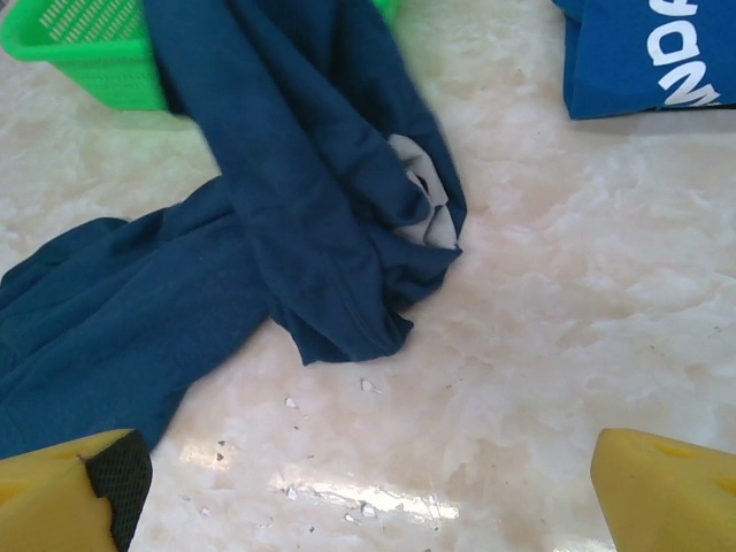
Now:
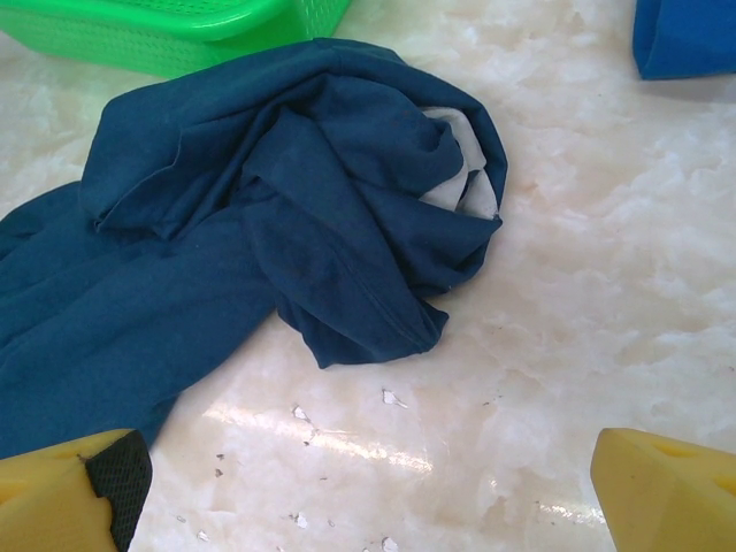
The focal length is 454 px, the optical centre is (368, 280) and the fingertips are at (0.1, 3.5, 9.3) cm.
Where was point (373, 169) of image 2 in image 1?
[357, 206]
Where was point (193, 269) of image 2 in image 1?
[199, 278]
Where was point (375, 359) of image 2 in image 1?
[350, 359]
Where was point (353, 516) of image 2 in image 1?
[336, 487]
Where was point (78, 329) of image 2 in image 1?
[99, 335]
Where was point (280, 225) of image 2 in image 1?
[277, 241]
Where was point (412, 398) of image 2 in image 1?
[386, 385]
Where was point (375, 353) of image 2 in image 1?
[350, 354]
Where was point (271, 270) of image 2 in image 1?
[267, 276]
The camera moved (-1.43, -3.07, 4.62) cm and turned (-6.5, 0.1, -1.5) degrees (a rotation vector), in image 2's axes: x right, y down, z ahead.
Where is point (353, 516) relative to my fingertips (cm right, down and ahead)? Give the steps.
In image 1: (336, 487)
Lens distortion: small
Without the rotation = (336, 487) rotated by (6.5, -0.1, 1.5) degrees = (332, 427)
Shift in y = 427 - 516 = -89 px
Pixels from centre = 427 - 280 = 147 px
Depth = (focal length · move down - pixels from centre · move ahead) / shift = (454 · (-3.07) - 147 · 4.62) / (-89) = (-1393.78 - 679.14) / (-89) = -2072.92 / (-89) = 23.3 cm
Right of the camera = (x - centre x) · depth / focal length = (353 - 368) · 23.3 / 454 = -0.8 cm
Down from the camera = (y - centre y) · depth / focal length = (516 - 280) · 23.3 / 454 = 12.1 cm
From the fingertips = (right, down, depth) - fingertips = (-0.8, 12.1, 23.3) - (0.1, 3.5, 9.3) = (-0.9, 8.6, 14.0) cm
Between the fingers? no
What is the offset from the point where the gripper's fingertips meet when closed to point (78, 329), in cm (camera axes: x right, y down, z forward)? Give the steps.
In image 1: (99, 335)
Lens distortion: small
Without the rotation = (99, 335) rotated by (6.5, -0.1, 1.5) degrees = (99, 276)
Shift in y = 276 - 329 = -53 px
Pixels from centre = 276 - 280 = -4 px
Depth = (focal length · move down - pixels from centre · move ahead) / shift = (454 · (-3.07) - (-4) · 4.62) / (-53) = (-1393.78 - (-18.48)) / (-53) = -1375.3 / (-53) = 25.9 cm
Right of the camera ≈ -16.8 cm
Down from the camera ≈ 2.8 cm
From the fingertips = (right, down, depth) - fingertips = (-16.8, 2.8, 25.9) - (0.1, 3.5, 9.3) = (-16.9, -0.7, 16.6) cm
Between the fingers? no
